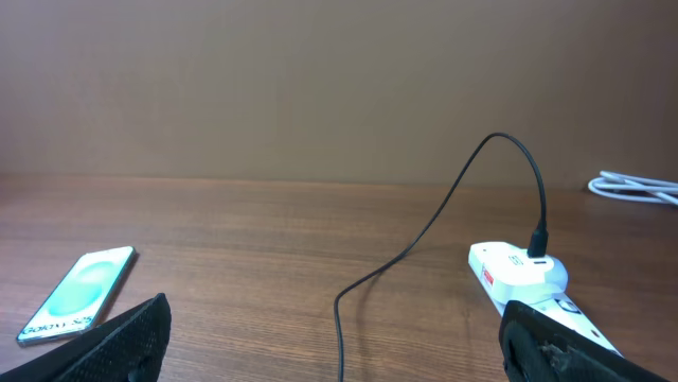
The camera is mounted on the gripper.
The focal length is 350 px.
Prompt: Is the phone leftward or rightward of the gripper?
Response: left

Prompt: In the direction the gripper is pointing, how far off is the phone?
Response: around 191 mm

